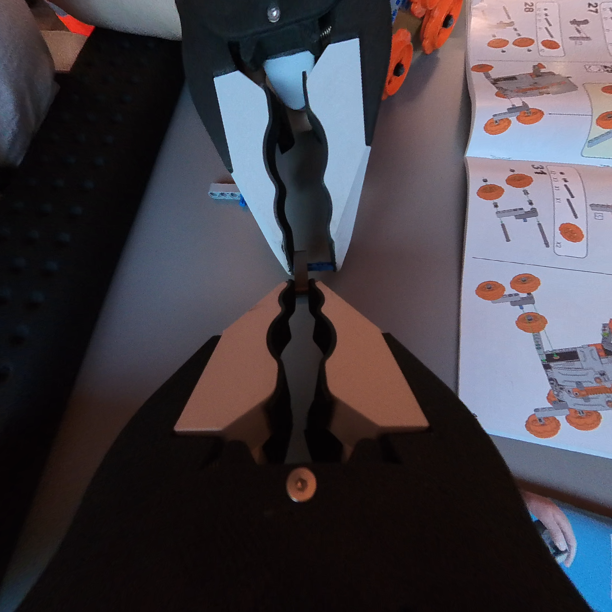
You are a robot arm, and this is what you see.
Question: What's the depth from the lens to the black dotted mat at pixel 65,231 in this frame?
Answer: 17.4cm

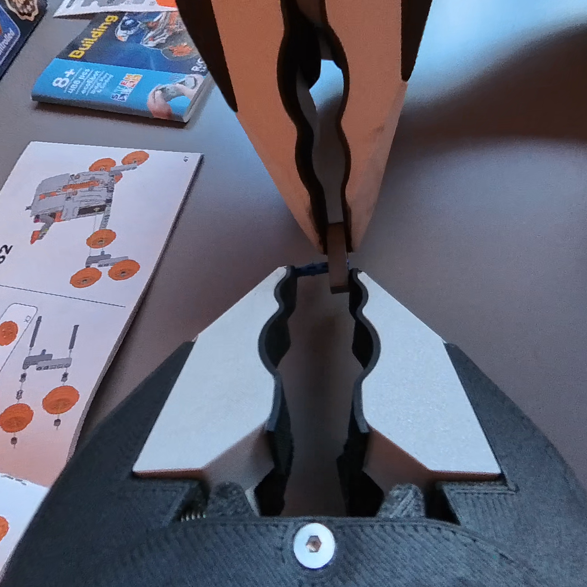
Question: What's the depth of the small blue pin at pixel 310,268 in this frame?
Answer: 14.9cm

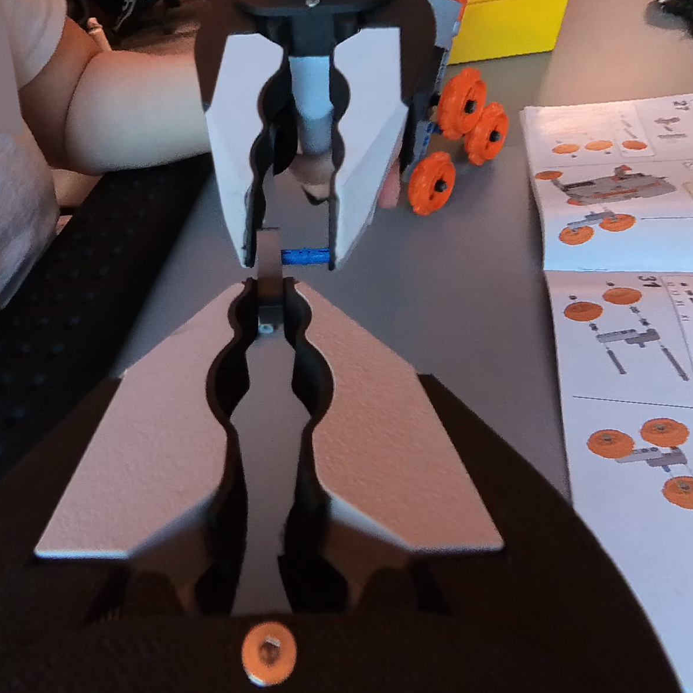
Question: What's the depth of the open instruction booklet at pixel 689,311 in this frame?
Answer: 24.6cm

